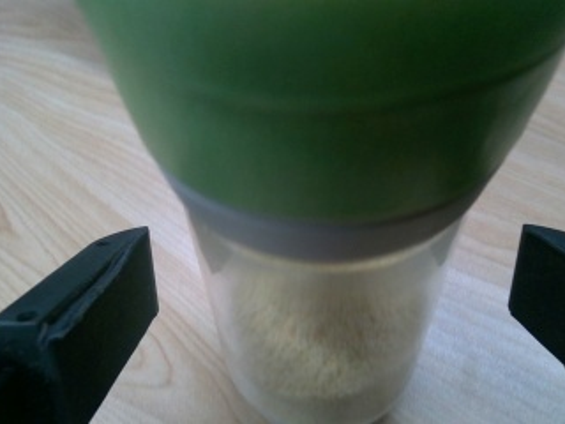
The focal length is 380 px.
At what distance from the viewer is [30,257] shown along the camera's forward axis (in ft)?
0.515

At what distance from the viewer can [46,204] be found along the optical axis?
174mm

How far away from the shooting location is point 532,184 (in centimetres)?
16.6

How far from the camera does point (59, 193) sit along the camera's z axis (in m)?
0.178

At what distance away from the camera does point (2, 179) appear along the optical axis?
0.186 metres

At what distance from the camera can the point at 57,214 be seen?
17.0 centimetres
